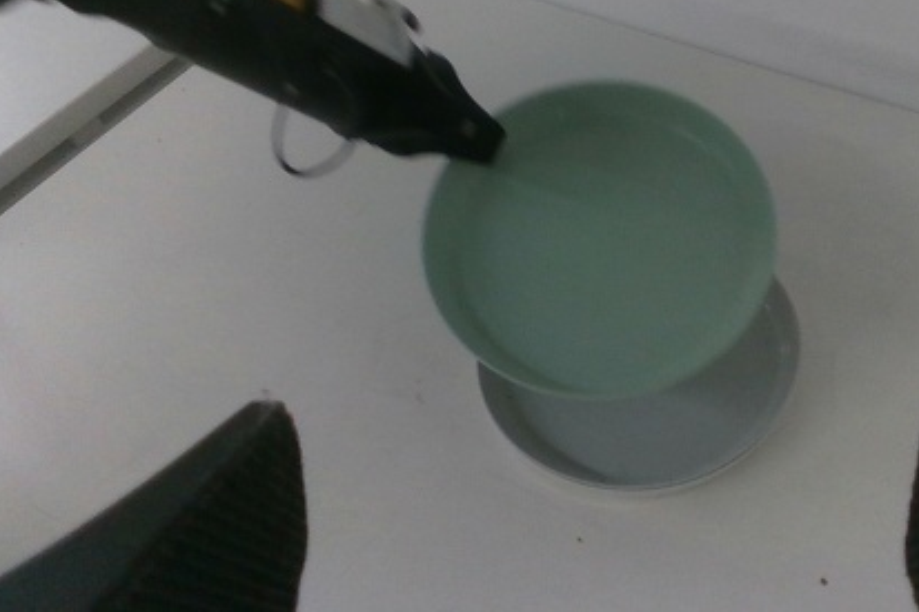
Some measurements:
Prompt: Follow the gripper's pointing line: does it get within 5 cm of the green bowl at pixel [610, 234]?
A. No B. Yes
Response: A. No

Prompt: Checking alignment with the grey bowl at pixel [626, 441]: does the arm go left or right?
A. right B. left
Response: A. right

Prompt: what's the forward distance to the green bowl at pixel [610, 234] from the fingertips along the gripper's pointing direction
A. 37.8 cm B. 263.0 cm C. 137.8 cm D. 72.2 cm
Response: A. 37.8 cm

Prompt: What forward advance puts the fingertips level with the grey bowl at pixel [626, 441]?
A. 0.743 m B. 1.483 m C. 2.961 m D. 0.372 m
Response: D. 0.372 m

